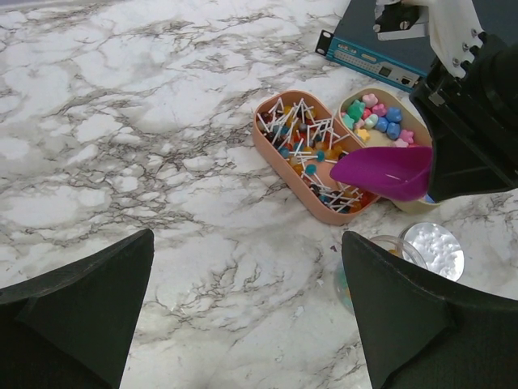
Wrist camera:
- distance from fingertips to the purple scoop located at (394, 173) (centimetres): 21
- the jar located at (400, 247) lateral offset (centimetres): right 18
- the jar located at (400, 247) depth (centimetres): 40
